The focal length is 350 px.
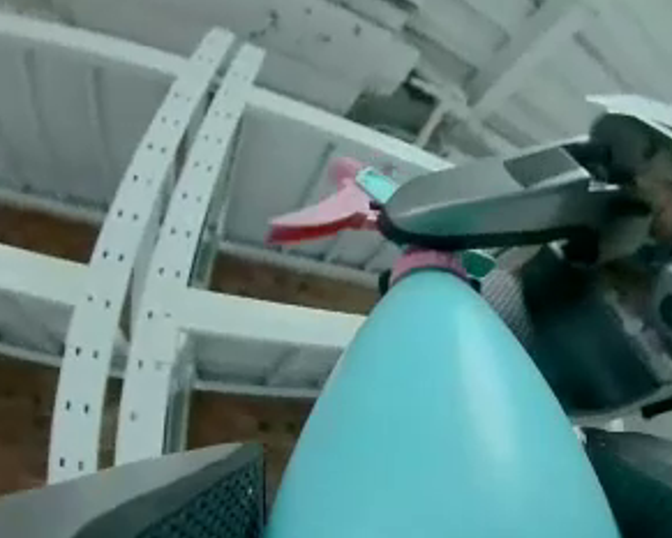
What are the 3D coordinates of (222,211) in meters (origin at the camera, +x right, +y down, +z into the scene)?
(-0.327, -0.163, 1.014)

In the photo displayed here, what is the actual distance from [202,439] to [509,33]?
6.357ft

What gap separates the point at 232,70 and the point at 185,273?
0.430m

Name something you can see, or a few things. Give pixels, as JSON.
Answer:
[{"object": "bottle", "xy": [446, 486]}]

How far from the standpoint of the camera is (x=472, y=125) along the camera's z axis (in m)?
1.439

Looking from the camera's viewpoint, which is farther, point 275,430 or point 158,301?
point 275,430

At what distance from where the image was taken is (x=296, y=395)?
3.390ft

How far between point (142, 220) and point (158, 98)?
0.326m

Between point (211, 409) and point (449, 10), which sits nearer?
point (211, 409)

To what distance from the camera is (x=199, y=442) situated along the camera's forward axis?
3.074 feet

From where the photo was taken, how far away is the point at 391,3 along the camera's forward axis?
110.5cm

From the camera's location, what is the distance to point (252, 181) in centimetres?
89.6

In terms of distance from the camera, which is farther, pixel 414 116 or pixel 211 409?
pixel 414 116

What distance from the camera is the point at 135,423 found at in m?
0.368

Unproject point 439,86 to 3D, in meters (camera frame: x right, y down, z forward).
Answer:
(0.419, -0.796, 1.359)

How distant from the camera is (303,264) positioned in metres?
1.254

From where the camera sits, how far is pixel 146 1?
1.058 m

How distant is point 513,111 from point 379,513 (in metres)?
2.213
